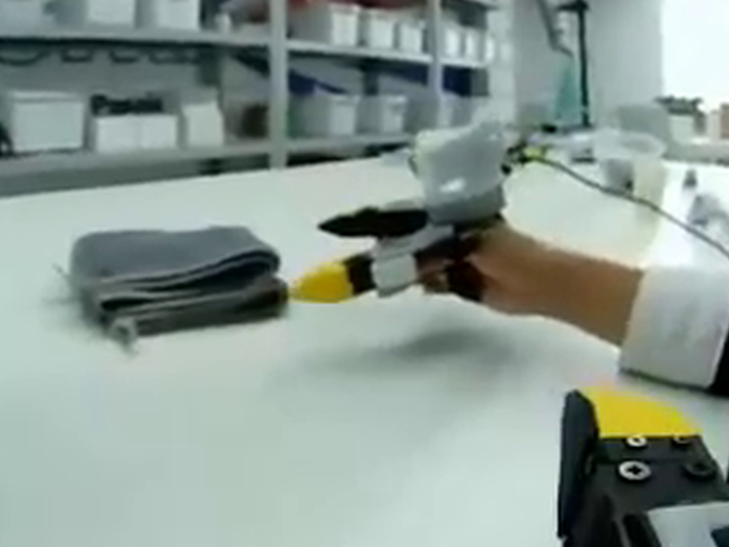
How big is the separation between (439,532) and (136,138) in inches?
102.85

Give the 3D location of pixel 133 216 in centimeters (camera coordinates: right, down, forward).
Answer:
(-38.4, -8.9, 86.2)

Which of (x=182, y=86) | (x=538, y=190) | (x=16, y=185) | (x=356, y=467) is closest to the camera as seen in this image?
(x=356, y=467)

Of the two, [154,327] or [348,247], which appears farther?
[348,247]

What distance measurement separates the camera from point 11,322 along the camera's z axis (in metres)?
0.420

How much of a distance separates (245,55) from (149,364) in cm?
321.3

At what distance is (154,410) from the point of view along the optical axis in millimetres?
335

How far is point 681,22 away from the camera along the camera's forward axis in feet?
15.196

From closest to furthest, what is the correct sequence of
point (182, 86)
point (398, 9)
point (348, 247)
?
1. point (348, 247)
2. point (182, 86)
3. point (398, 9)

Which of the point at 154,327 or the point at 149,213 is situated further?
the point at 149,213

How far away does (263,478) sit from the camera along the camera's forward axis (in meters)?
0.284

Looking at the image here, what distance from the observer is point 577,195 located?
1.132 m

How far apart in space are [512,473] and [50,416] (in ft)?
0.920

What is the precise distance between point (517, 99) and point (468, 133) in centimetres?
571.0

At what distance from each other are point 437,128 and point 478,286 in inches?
143.32

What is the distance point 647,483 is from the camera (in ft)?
0.269

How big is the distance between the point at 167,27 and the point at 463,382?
2.291 metres

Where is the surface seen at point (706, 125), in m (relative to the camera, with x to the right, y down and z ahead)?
(2.766, -0.940, 3.626)

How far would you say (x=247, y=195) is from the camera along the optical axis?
3.544ft

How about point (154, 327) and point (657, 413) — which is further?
point (154, 327)

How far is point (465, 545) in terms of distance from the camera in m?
0.241

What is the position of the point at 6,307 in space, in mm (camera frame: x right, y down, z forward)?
(-338, 47, 452)

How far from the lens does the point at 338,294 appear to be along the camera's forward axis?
0.410 meters
